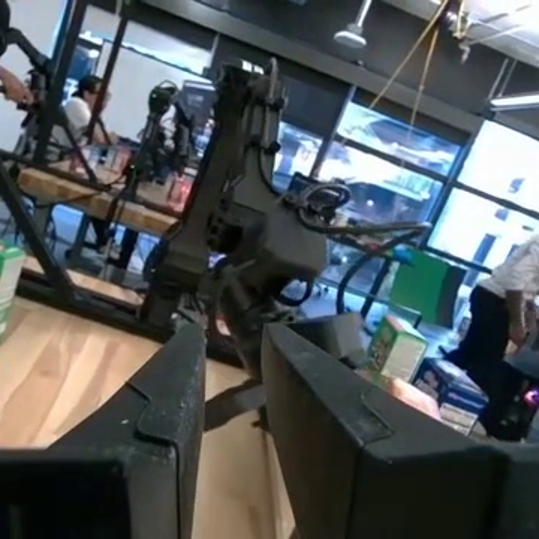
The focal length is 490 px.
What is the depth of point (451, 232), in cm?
462.2
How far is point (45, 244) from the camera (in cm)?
72.0
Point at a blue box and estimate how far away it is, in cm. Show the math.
Pixel: (442, 379)
Opposite edges: (422, 361), (476, 419)
Apparent span = √((476 - 422)² + (419 - 361)²) = 79 px
Real span ≈ 8.0 cm
Depth = focal length · real span / apparent span = 490 · 8.0 / 79 = 49.6 cm
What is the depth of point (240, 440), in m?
0.56
